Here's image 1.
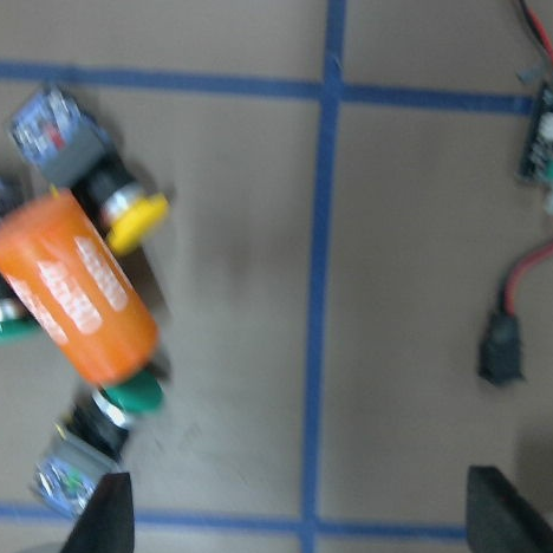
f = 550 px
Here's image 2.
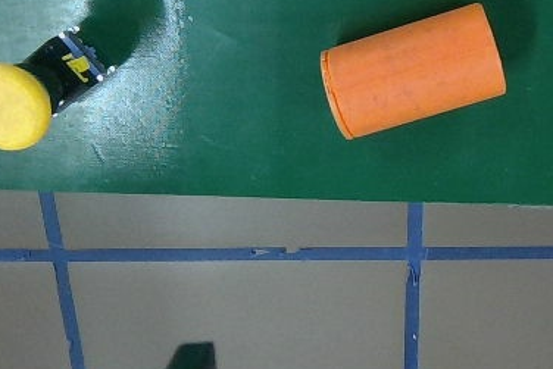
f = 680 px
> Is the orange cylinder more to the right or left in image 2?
right
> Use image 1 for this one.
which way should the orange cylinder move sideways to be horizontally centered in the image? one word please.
right
